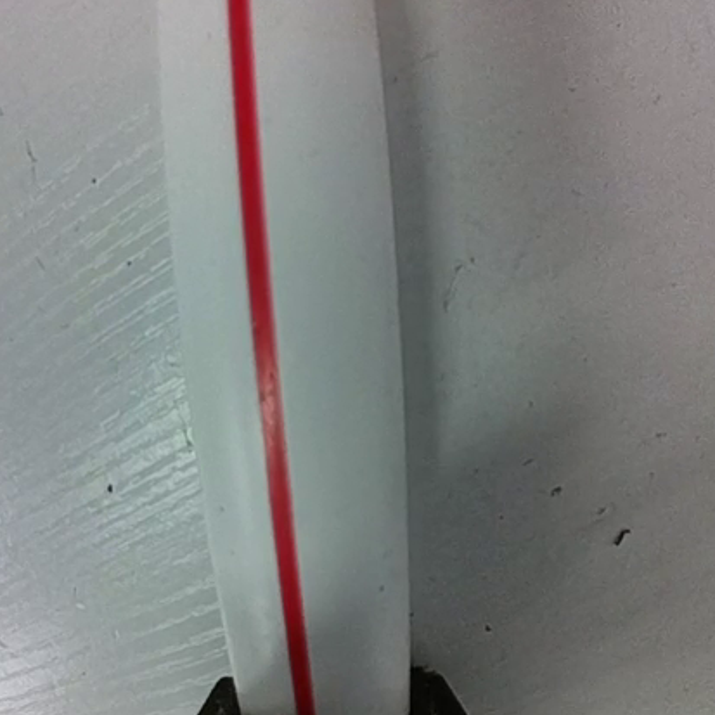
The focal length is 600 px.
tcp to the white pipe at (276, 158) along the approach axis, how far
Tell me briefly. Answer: The white pipe at (276, 158) is 9 mm ahead.
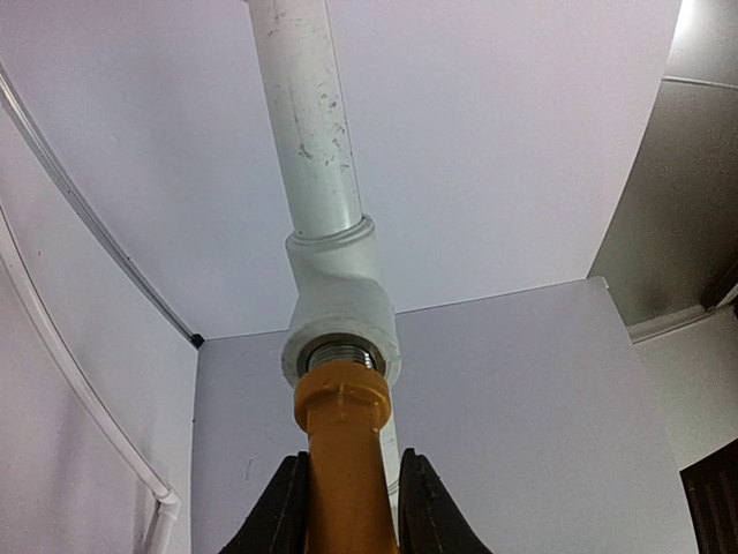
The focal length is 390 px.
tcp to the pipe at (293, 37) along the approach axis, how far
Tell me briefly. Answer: The pipe at (293, 37) is 62 mm ahead.
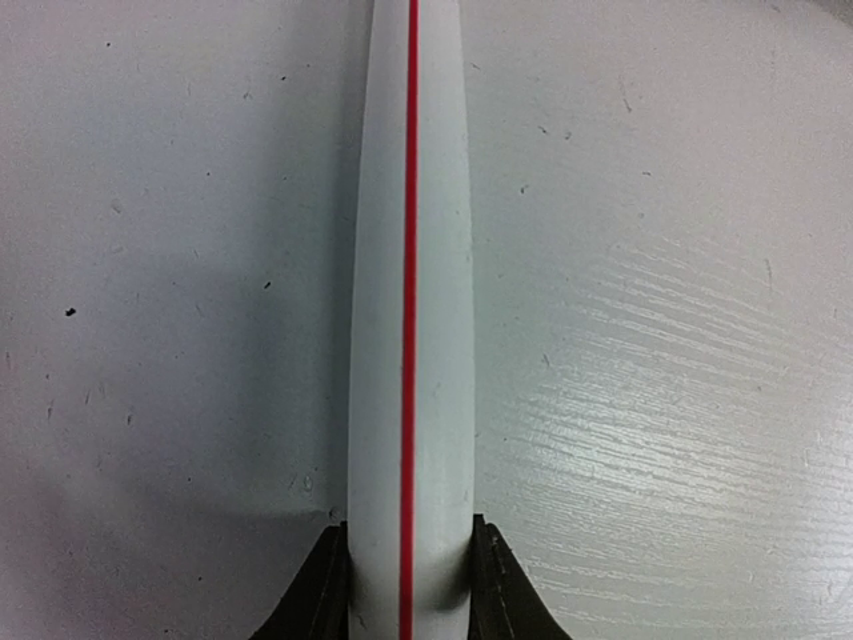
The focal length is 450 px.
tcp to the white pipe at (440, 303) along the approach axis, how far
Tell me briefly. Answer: The white pipe at (440, 303) is 33 mm ahead.
